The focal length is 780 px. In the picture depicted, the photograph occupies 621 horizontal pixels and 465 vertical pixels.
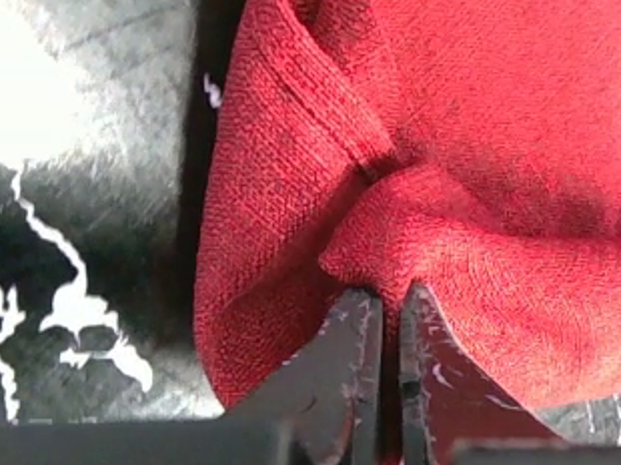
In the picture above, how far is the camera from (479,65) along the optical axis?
0.584 feet

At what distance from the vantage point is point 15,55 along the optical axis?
12.1 cm

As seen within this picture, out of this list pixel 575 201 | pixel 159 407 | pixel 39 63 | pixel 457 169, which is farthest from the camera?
pixel 575 201

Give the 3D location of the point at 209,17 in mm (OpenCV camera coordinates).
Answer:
(-17, -38, 137)

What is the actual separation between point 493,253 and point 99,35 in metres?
0.08

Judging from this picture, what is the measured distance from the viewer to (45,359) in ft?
0.45

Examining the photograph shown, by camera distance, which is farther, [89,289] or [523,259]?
[523,259]

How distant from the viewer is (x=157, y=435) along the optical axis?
0.122 ft

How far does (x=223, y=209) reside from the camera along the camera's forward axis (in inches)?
5.45

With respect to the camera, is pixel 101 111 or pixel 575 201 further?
pixel 575 201

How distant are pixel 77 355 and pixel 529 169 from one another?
0.384 ft

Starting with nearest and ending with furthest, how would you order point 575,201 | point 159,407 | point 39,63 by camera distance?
1. point 39,63
2. point 159,407
3. point 575,201

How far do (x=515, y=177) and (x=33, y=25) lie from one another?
119 millimetres

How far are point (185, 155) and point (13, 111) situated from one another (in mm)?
30

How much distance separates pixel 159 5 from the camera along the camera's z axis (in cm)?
13.1

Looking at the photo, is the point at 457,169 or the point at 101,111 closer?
the point at 101,111

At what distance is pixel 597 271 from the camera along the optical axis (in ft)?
0.59

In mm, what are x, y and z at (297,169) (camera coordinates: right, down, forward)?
(-2, -11, 138)

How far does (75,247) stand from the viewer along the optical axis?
5.27 inches

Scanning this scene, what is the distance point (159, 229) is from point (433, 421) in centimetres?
7.1

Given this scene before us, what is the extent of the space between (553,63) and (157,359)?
4.76 inches

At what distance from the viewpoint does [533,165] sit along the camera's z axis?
19.7cm

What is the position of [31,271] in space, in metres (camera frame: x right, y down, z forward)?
(-0.044, 0.006, 0.131)
